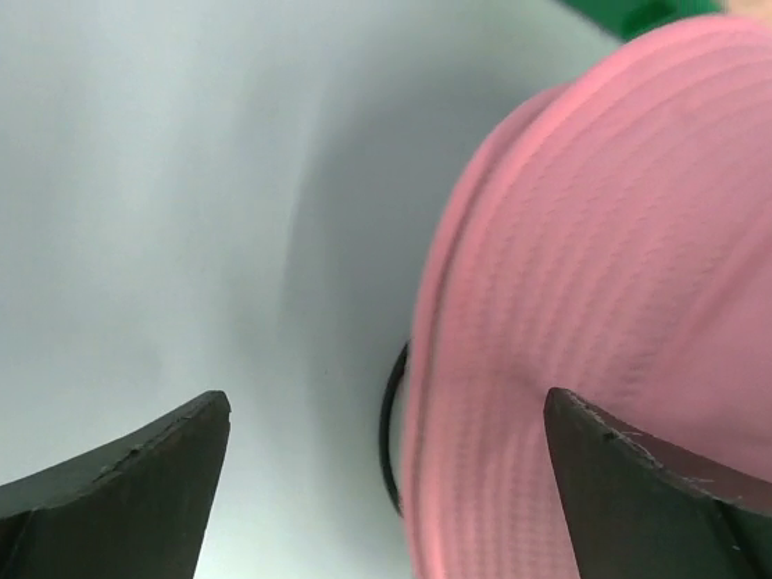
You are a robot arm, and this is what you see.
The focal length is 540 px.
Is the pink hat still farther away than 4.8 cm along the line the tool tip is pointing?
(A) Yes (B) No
(B) No
